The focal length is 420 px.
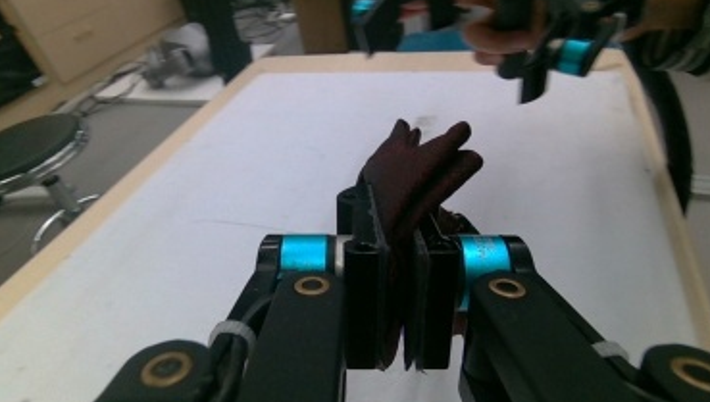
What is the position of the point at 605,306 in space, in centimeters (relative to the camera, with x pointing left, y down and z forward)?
(-16.5, 7.0, 27.8)

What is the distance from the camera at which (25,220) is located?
5.256 feet

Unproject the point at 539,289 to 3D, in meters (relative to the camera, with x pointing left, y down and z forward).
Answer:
(-0.031, 0.015, 0.071)

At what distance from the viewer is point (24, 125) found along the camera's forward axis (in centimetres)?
113.9

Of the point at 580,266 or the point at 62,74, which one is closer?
the point at 580,266

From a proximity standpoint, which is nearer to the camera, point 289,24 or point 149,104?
point 149,104

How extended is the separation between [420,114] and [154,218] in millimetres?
316

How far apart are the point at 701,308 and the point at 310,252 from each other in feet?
0.984

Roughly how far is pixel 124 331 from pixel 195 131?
13.45 inches

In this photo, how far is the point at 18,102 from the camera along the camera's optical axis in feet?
7.497

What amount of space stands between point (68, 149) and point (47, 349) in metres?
0.917

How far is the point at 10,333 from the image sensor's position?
0.333 m

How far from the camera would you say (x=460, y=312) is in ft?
0.278

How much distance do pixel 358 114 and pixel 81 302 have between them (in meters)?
0.352

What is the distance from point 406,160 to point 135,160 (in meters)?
2.015

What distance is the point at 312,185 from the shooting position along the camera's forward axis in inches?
16.63

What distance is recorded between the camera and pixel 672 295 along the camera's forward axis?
27.9 cm

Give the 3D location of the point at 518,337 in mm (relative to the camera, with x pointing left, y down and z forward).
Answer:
(-23, 20, 60)

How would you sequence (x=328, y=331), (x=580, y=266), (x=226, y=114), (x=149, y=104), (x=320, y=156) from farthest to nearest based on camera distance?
1. (x=149, y=104)
2. (x=226, y=114)
3. (x=320, y=156)
4. (x=580, y=266)
5. (x=328, y=331)

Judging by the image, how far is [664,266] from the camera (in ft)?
0.971

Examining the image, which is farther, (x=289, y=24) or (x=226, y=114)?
(x=289, y=24)

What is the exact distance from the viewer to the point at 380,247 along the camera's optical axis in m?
0.082

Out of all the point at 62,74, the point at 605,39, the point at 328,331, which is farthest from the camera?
the point at 62,74
